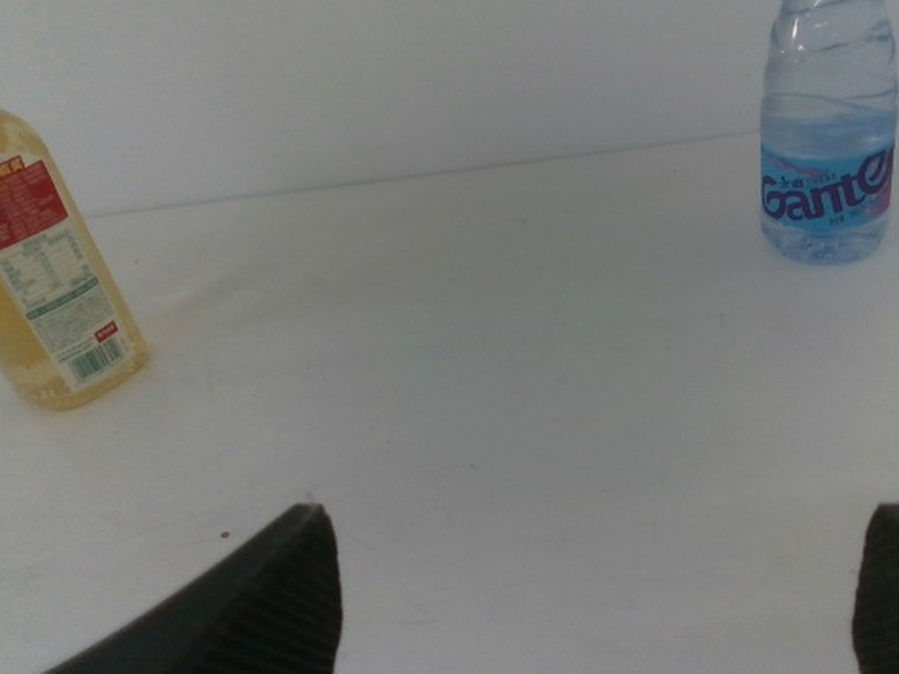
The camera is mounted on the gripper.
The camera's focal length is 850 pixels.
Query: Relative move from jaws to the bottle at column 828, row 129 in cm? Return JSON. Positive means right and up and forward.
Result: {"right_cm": 12.6, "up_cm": 2.7, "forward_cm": 32.5}
